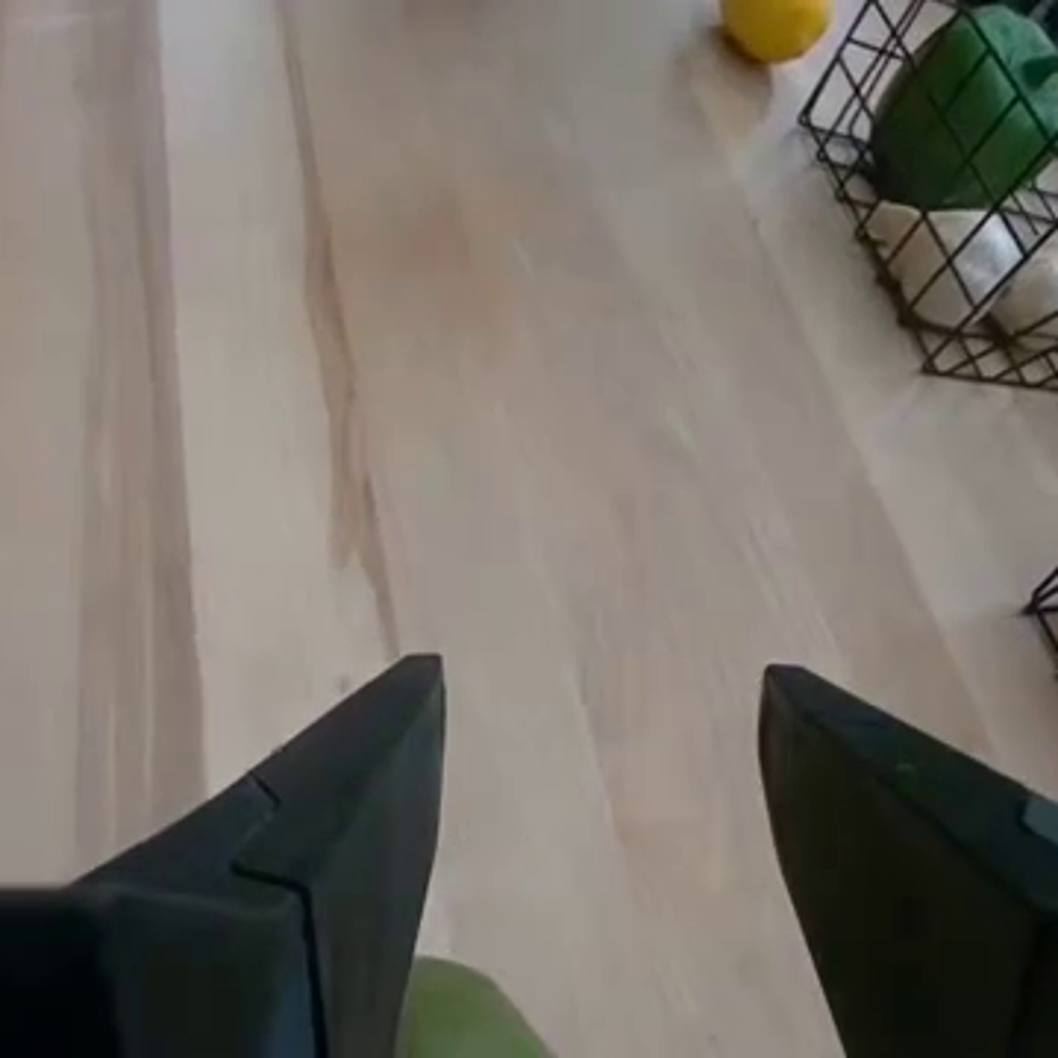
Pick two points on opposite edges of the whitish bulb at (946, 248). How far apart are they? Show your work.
Actual span: about 4.9 cm
Opposite edges: (922, 211), (986, 310)
Apparent span = sqrt((986 - 922)^2 + (310 - 211)^2) = 118 px
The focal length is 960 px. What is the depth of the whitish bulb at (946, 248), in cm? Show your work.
Depth = focal length * actual span / apparent span = 960 * 4.9 / 118 = 39.9 cm
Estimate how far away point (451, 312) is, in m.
0.30
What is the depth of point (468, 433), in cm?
27.7
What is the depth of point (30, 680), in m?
0.20
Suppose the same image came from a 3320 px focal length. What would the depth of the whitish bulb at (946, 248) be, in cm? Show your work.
Depth = focal length * actual span / apparent span = 3320 * 4.9 / 118 = 137.9 cm
